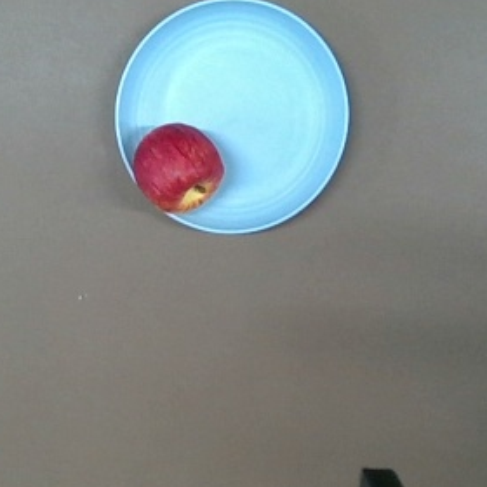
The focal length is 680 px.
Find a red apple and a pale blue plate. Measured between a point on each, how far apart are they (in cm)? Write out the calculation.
Red apple: at (178, 167), depth ≈ 54.1 cm
Pale blue plate: at (260, 89), depth ≈ 59.1 cm
Offset in the image plane ≈ 10.2 cm
Depth offset = 59.1 - 54.1 = 5.0 cm
Straight-line distance = √(offset in the image plane² + depth offset²) = √(10.2² + 5.0²) = 11.4 cm
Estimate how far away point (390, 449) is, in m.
0.653
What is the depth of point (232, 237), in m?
0.622
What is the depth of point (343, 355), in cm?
63.8
